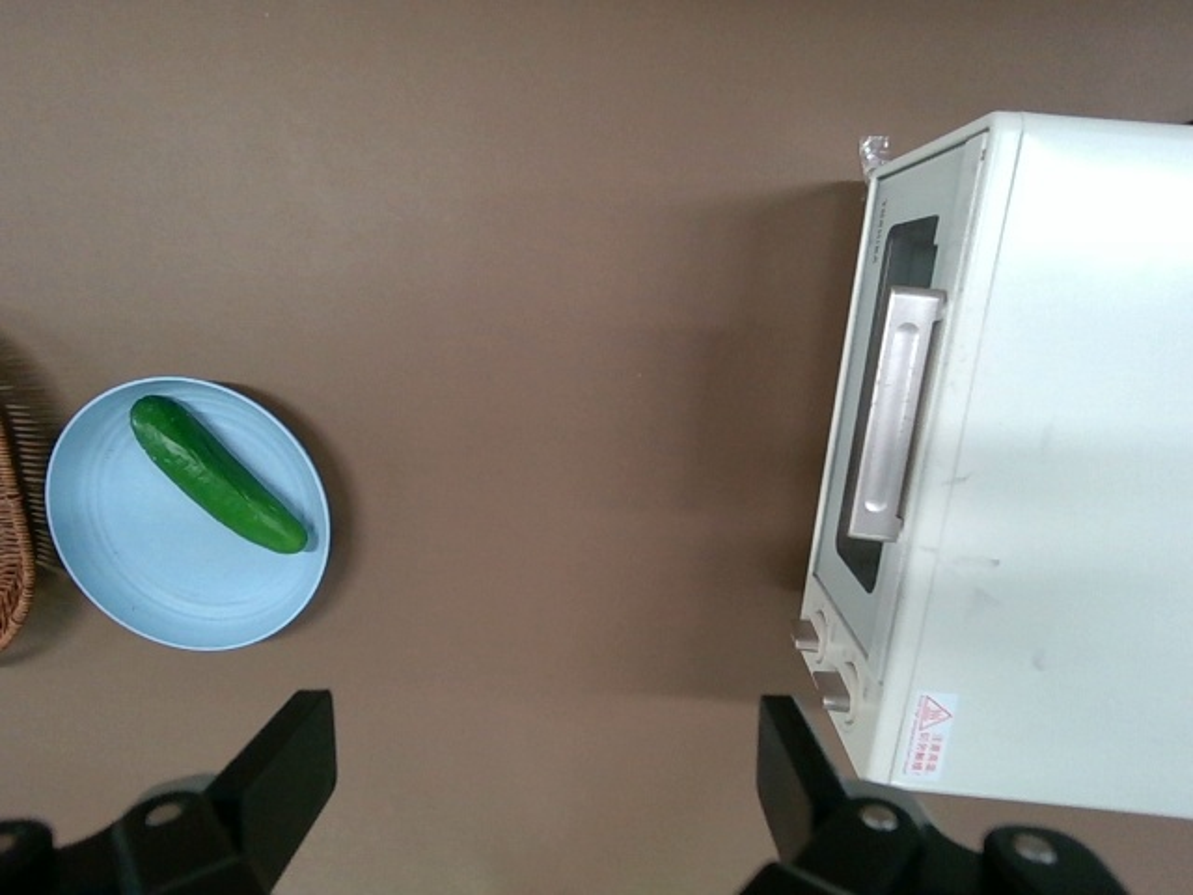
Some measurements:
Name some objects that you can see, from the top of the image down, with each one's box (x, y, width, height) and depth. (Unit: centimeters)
- white toaster oven: [794, 114, 399, 703], 37.4 cm
- light blue plate: [47, 377, 283, 274], 58.9 cm
- green cucumber: [130, 395, 178, 159], 53.4 cm
- brown wicker basket: [0, 425, 35, 226], 56.5 cm

